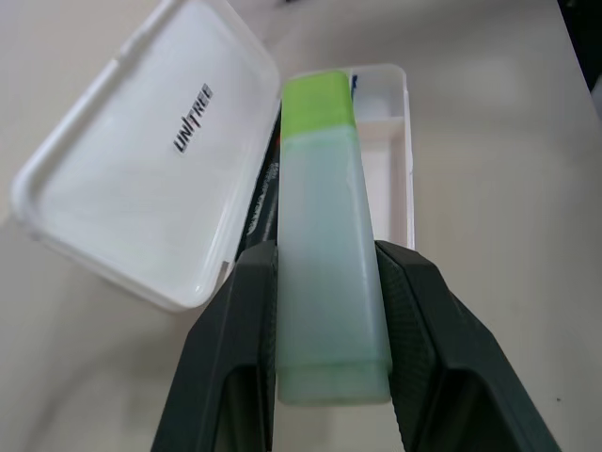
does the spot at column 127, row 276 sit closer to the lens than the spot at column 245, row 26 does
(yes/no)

Yes

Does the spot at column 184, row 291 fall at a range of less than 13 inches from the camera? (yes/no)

Yes

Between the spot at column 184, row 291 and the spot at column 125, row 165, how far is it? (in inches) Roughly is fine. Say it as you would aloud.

Two inches

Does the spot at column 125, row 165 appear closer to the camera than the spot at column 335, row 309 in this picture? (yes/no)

No

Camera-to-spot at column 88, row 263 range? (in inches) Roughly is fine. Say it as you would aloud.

Five inches

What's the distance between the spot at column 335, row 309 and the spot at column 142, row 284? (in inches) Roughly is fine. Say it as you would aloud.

Four inches

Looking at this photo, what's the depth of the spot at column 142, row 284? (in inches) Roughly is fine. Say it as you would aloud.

Six inches

